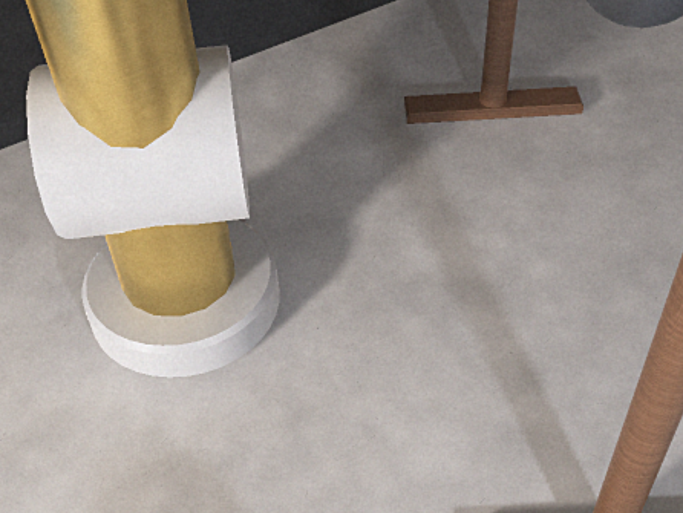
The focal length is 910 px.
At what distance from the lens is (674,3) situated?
1.348ft

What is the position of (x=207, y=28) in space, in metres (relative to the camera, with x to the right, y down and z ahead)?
(-0.128, -0.218, 0.881)

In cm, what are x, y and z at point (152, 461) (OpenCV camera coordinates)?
(-12.6, 13.7, 60.3)

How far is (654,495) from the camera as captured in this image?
0.573 metres

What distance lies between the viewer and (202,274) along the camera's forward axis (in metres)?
0.627

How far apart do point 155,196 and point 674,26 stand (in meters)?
0.624

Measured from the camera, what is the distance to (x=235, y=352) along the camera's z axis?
65.0cm

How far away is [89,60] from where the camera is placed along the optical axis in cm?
48.5

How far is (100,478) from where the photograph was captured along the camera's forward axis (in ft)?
1.953

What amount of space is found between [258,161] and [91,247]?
166 mm

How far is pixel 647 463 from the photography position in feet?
1.488

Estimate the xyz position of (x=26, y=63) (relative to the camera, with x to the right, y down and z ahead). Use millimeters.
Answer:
(-275, -169, 802)

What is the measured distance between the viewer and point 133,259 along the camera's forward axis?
607 millimetres

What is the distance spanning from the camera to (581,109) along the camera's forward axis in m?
0.837
